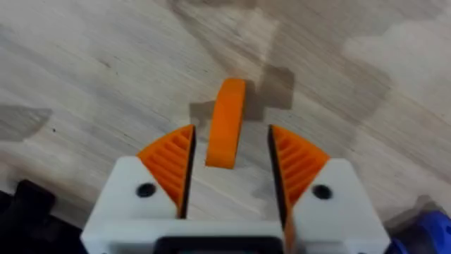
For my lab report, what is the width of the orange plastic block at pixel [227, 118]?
2.2 centimeters
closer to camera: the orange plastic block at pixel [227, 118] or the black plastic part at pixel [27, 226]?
the orange plastic block
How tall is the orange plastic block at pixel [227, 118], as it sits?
8.8 centimeters
